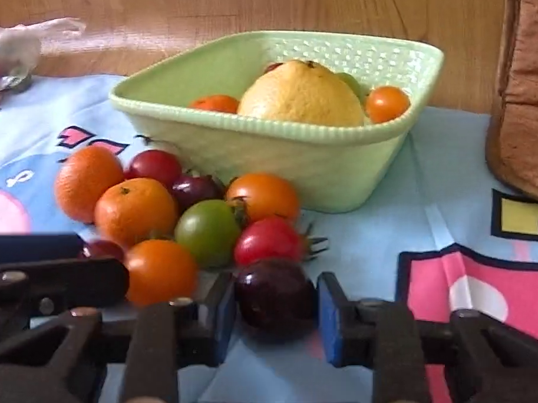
Left or right: which way does the yellow fruit near column 302, row 92 travel to reach the green fruit near column 207, row 230 in this shot? Left.
When the green fruit near column 207, row 230 is moved to the orange tomato near column 388, row 103, does it go right or left in the photo? Right.
In the wrist camera image, which vertical direction is the orange tomato near column 388, row 103 from the green fruit near column 207, row 230? Reply with down or up. Up.
